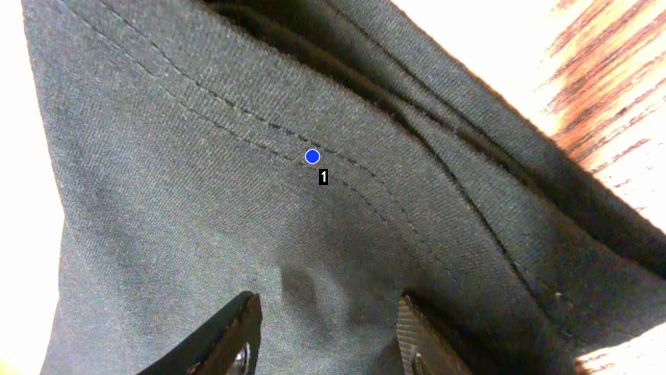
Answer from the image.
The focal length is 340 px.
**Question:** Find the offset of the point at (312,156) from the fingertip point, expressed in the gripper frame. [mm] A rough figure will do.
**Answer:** 4 millimeters to the left, 45 millimeters up, 1 millimeter forward

